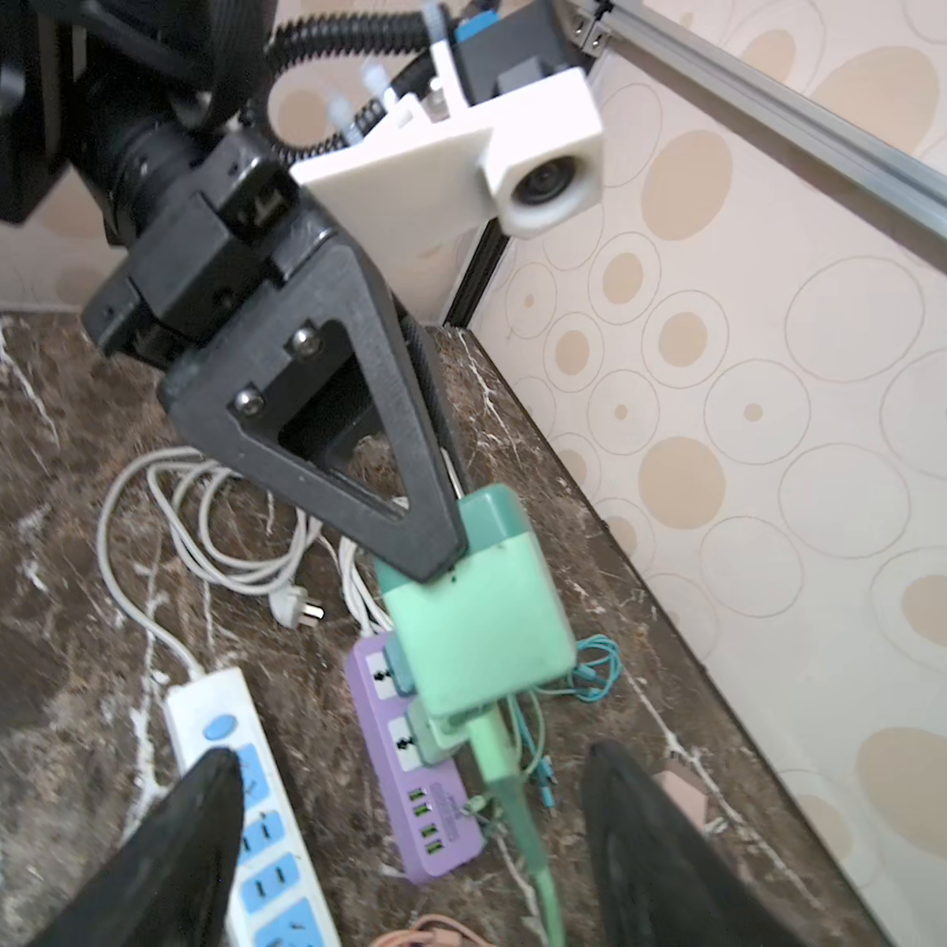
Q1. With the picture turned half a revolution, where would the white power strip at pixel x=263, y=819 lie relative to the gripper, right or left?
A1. Right.

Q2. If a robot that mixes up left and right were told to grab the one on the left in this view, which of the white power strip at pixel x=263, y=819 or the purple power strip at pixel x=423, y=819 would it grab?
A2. The purple power strip.

